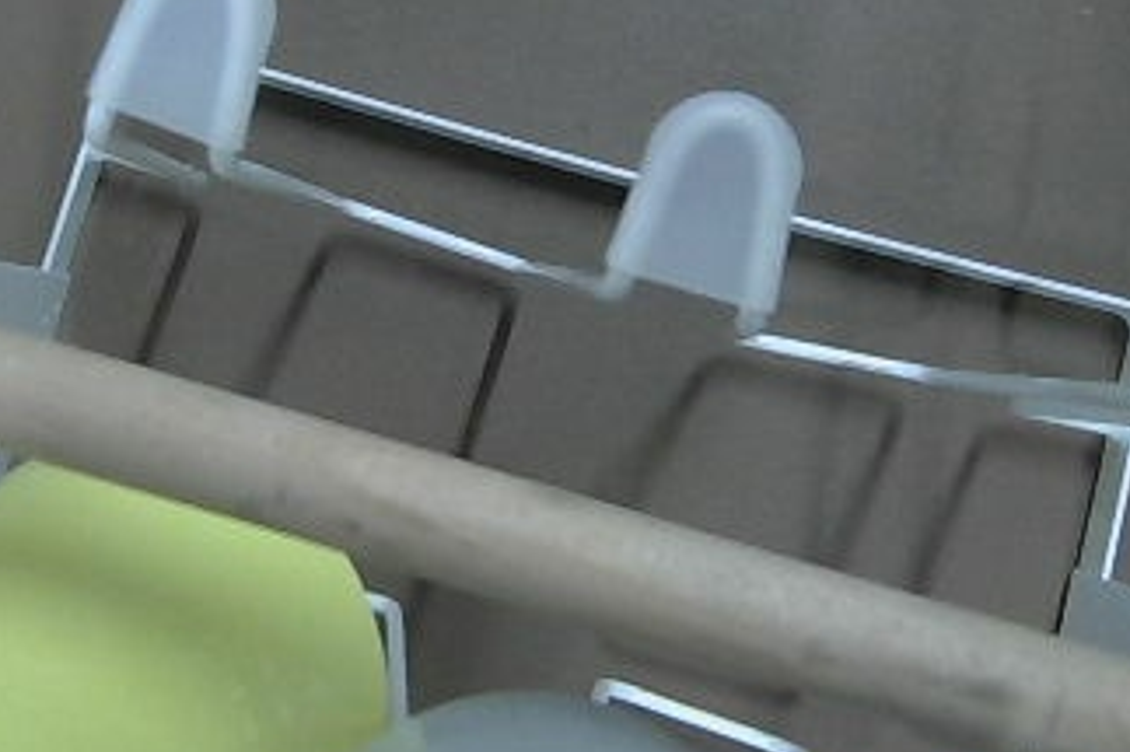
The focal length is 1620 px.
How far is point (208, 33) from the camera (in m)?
0.202
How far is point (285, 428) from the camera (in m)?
0.180
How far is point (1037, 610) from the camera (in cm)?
33.8
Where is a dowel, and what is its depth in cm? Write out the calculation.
Location: (725, 603)
Edge pixels: (594, 625), (628, 511)
Apparent size = √((628 − 594)² + (625 − 511)²) = 119 px
Real size ≈ 1.3 cm
Depth = focal length × real size / apparent size = 1620 × 1.3 / 119 = 17.7 cm
